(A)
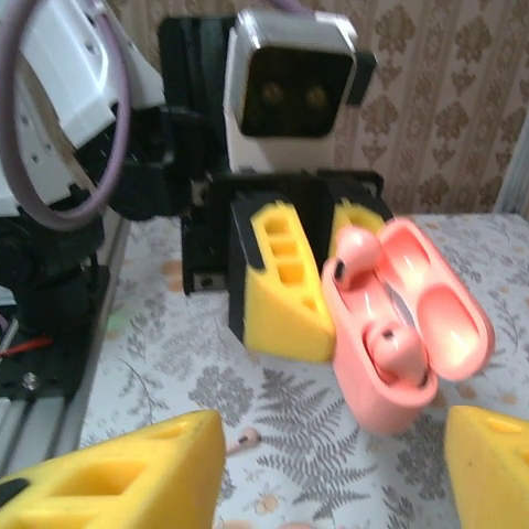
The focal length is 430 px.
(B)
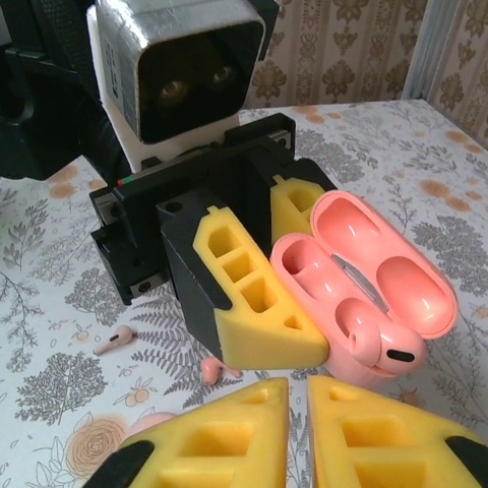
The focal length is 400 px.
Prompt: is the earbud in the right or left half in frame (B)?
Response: left

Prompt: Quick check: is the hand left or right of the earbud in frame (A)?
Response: left

